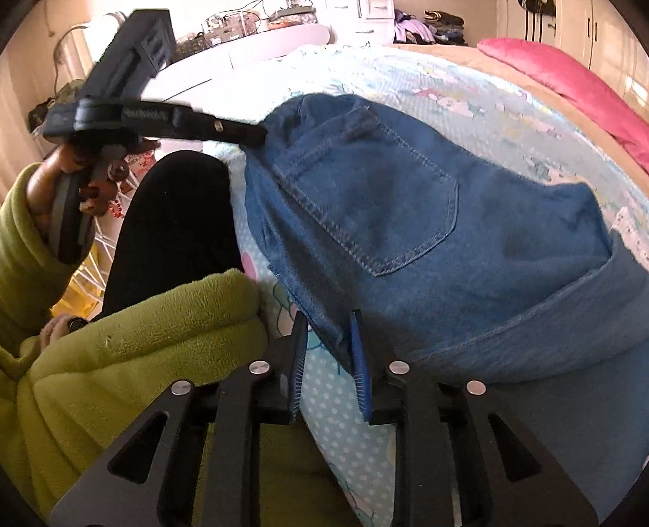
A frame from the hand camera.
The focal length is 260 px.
Please report how much more distance separates the camera from point (139, 224) than from point (287, 302). (in m) Digits only.
0.035
Of the two, point (214, 66) and point (500, 256), which one is farther back?
point (214, 66)
What's the front-to-back distance from point (353, 299) to point (404, 177), relative to the camera? (in m) Digits only.
0.031
Depth reading at point (457, 125)? (in m) Digits only.
0.249
how far apart point (139, 224) and point (500, 256)
(in m) Digits only.
0.285
